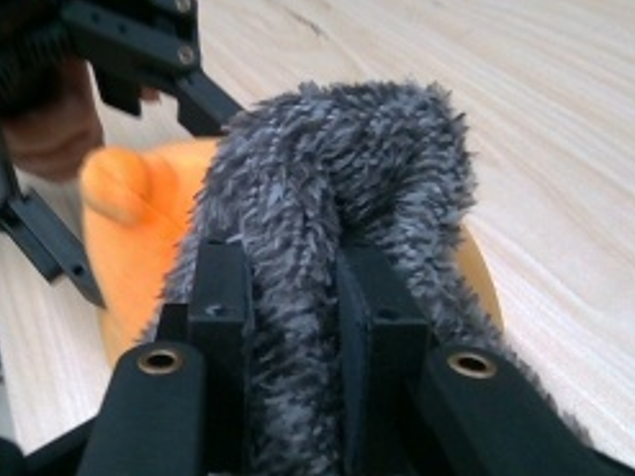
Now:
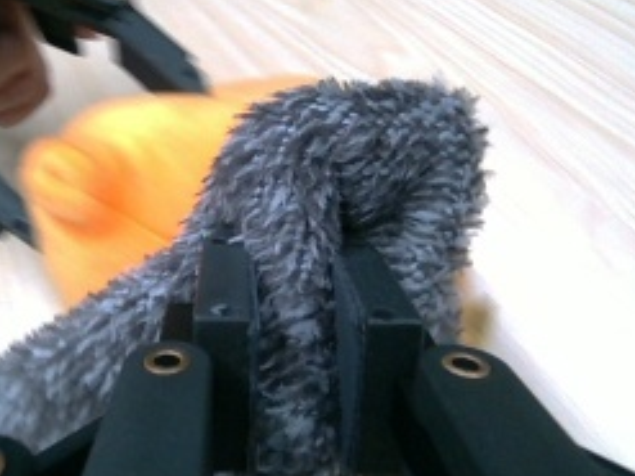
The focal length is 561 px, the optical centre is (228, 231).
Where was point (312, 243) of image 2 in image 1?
moved
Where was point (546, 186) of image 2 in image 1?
[603, 272]
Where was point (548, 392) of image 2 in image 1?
out of view
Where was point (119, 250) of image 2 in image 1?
hidden
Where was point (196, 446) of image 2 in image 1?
on the gripper
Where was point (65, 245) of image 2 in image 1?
moved
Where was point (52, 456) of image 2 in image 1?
on the gripper
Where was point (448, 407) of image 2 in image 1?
on the gripper
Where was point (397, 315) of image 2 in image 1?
on the gripper
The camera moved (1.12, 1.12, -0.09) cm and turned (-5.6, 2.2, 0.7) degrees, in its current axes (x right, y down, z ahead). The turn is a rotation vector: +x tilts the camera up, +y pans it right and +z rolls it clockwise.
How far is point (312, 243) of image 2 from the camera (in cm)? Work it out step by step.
Same point in image 1: it moved, so can't triangulate
Depth ~ 8.6 cm
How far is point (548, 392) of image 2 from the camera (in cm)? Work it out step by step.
Same point in image 1: out of view, so can't triangulate
Depth ~ 18.6 cm
